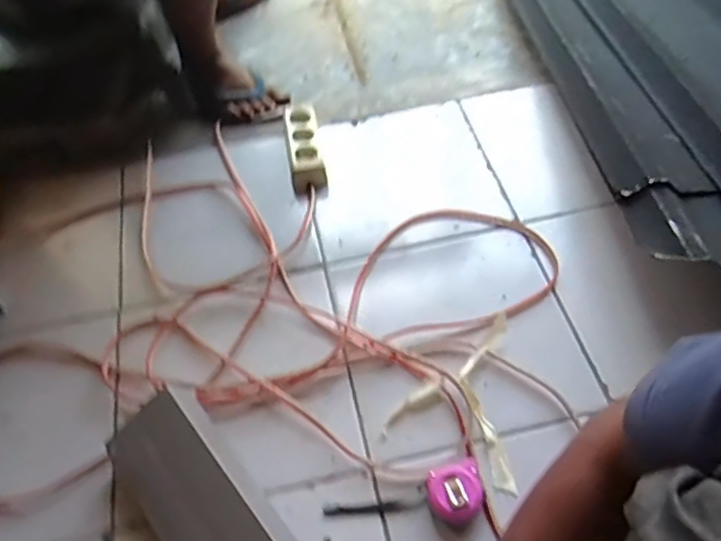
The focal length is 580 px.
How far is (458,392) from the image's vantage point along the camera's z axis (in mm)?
704

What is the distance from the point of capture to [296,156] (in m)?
0.923

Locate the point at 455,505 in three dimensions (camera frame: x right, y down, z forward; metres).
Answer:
(0.100, 0.249, 0.612)

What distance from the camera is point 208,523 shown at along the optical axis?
583 mm

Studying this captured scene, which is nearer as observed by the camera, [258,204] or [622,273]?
[622,273]

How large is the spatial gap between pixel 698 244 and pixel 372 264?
0.413 meters

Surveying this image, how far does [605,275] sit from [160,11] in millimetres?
832

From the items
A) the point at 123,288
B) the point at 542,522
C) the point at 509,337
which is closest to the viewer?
the point at 542,522

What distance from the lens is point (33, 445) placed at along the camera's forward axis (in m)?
0.712

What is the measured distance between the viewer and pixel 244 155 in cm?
99.3

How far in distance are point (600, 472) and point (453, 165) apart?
2.195 feet

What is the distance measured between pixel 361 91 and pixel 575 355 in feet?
1.991

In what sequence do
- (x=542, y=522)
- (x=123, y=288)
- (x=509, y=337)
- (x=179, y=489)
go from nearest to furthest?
(x=542, y=522)
(x=179, y=489)
(x=509, y=337)
(x=123, y=288)

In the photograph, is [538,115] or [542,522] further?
[538,115]

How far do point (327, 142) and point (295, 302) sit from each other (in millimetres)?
334

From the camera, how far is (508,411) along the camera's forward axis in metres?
0.708

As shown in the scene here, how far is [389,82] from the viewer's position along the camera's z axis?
111.9 centimetres

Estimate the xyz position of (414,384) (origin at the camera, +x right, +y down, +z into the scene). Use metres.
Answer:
(0.067, 0.143, 0.723)

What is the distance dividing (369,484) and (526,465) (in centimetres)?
18.0

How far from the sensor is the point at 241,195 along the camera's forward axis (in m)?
0.903

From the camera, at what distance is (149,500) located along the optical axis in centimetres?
61.7

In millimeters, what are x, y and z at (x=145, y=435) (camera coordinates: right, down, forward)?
(-236, 182, 635)

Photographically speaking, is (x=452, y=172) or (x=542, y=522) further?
(x=452, y=172)
